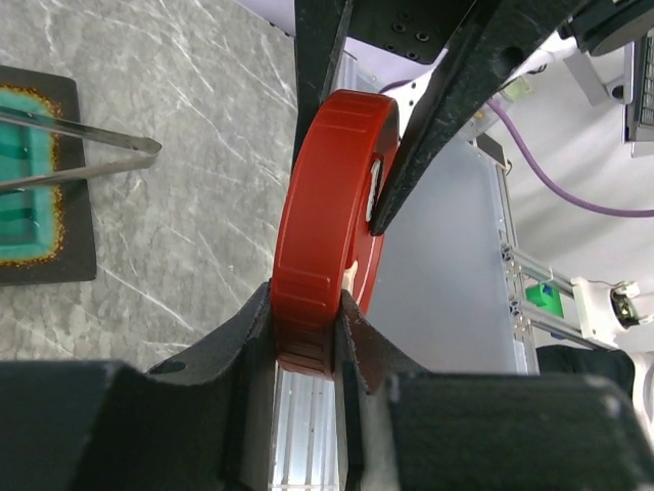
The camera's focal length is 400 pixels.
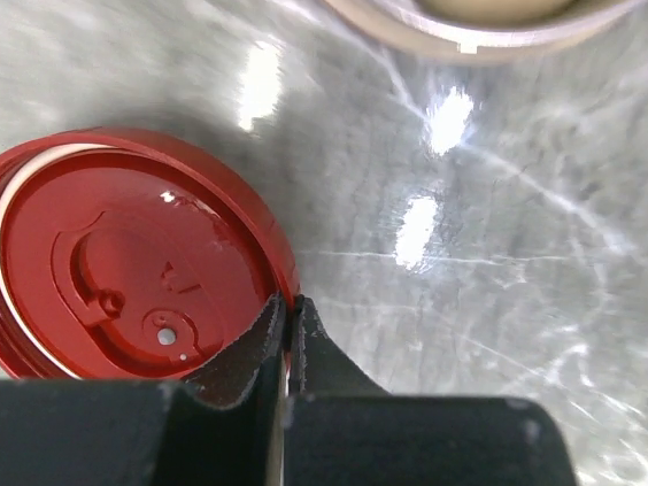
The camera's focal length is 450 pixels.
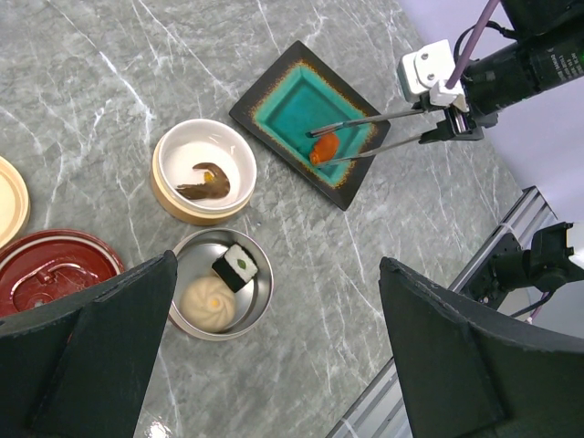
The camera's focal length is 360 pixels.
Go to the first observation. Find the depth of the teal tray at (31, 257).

About 12.9 in.

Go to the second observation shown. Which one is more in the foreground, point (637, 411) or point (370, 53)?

Point (370, 53) is nearer the lens.

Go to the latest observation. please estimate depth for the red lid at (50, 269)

The camera is 13.3 in from the red lid at (50, 269).

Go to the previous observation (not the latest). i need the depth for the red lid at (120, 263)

The red lid at (120, 263) sits about 6.0 in away.

